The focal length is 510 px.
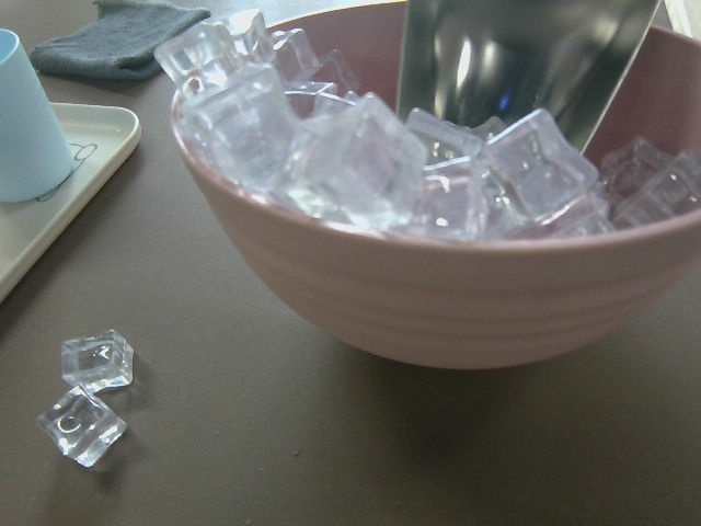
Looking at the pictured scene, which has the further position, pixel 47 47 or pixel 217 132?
pixel 47 47

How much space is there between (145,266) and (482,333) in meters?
0.21

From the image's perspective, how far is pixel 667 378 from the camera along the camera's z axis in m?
0.20

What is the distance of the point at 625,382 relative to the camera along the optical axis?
0.20 meters

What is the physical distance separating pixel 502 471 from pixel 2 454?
0.682ft

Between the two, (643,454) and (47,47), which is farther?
(47,47)

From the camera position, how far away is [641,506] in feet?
0.58

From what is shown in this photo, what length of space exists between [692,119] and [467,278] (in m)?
0.13

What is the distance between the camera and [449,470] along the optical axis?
0.19 meters

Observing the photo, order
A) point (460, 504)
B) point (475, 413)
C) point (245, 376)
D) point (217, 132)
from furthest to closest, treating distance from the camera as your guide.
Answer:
point (245, 376)
point (475, 413)
point (460, 504)
point (217, 132)

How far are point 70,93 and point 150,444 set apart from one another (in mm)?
327

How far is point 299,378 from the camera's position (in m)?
0.22

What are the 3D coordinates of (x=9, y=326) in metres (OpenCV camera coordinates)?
(-0.177, 0.031, 0.262)

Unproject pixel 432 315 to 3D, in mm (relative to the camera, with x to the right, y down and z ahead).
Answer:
(20, 12, 124)

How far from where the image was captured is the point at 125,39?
45.2cm

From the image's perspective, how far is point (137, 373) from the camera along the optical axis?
23.6cm

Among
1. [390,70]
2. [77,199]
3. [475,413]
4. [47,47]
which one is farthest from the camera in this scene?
[47,47]

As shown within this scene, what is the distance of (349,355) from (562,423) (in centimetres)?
9.0

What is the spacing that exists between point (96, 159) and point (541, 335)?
12.58 inches

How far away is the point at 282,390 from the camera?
221 millimetres

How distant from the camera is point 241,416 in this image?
215 millimetres

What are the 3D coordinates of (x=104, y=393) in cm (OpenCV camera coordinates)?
(-11.2, 5.8, 23.2)

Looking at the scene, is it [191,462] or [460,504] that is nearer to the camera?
[460,504]
